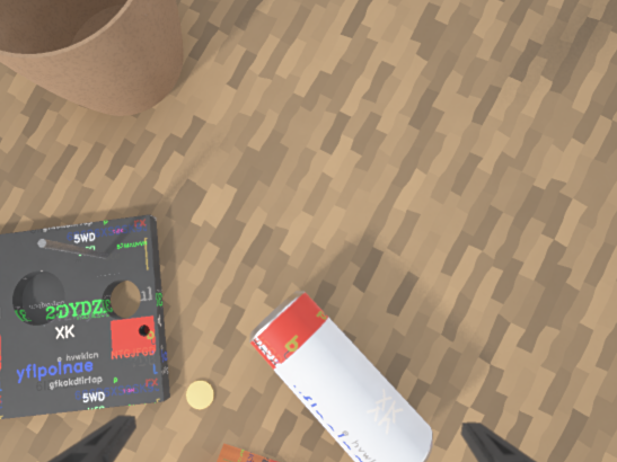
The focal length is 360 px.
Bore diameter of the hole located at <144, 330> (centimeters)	0.9
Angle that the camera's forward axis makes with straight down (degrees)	10
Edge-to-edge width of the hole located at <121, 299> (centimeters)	3.1
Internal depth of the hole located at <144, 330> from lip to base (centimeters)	1.1
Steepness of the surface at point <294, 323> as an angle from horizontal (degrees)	18
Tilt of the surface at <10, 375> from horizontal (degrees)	0
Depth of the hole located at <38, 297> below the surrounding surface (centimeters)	1.0
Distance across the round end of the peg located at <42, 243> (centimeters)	0.5
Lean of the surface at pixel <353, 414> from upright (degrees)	84
